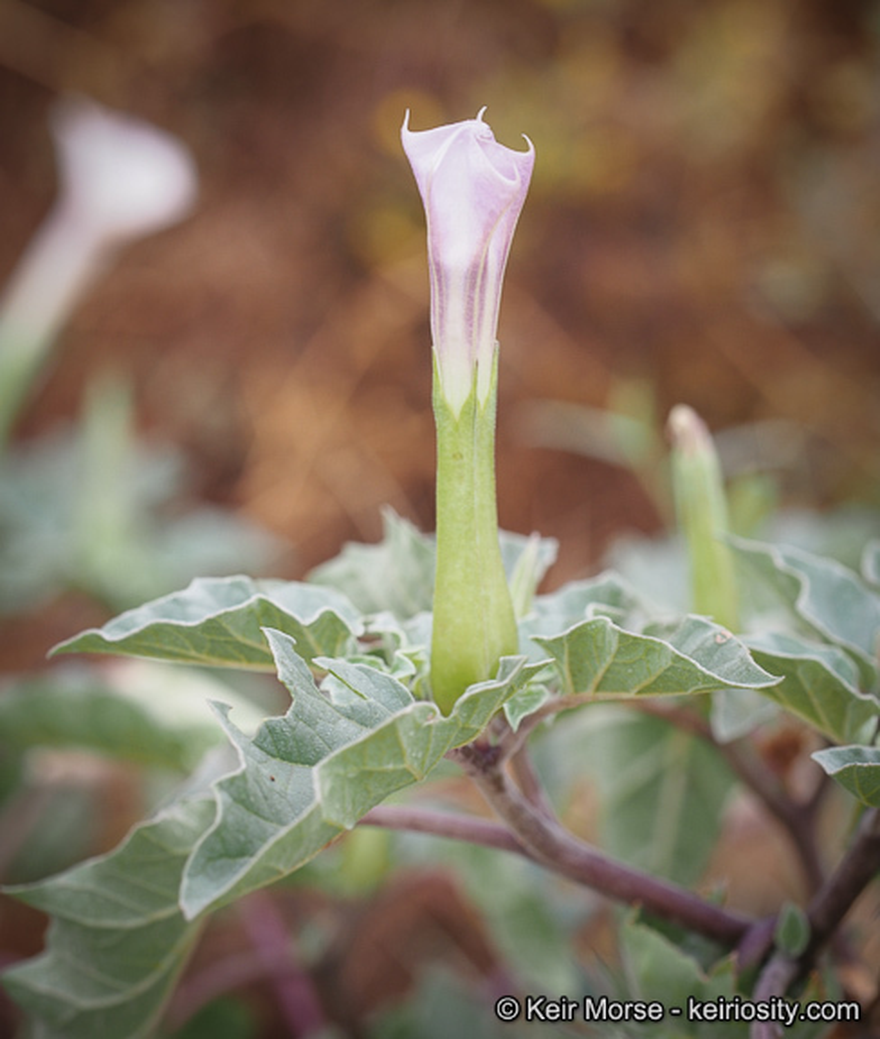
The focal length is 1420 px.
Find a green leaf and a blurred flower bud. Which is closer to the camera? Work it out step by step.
Green leaf: pixel (325, 769), depth ≈ 15.6 cm
Blurred flower bud: pixel (704, 516), depth ≈ 22.8 cm
Depths: 15.6 < 22.8
Closer to the camera: green leaf
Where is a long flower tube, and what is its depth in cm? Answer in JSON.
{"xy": [467, 388], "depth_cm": 18.0}
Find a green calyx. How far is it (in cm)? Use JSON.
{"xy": [467, 549], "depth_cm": 17.8}
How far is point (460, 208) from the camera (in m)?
0.174
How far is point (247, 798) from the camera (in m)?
0.163
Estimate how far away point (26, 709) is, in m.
0.272
